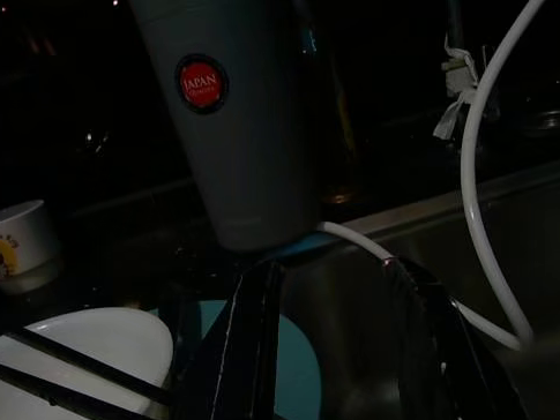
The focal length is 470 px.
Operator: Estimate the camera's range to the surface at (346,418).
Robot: Somewhere near 43.0cm.
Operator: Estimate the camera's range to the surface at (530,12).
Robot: Somewhere near 34.4cm.
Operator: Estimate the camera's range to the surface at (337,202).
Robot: Somewhere near 49.2cm.
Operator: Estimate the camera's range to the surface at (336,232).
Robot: Somewhere near 44.3cm.
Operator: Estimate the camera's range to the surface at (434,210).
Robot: Somewhere near 43.7cm.
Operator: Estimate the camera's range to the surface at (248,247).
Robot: Somewhere near 43.4cm.
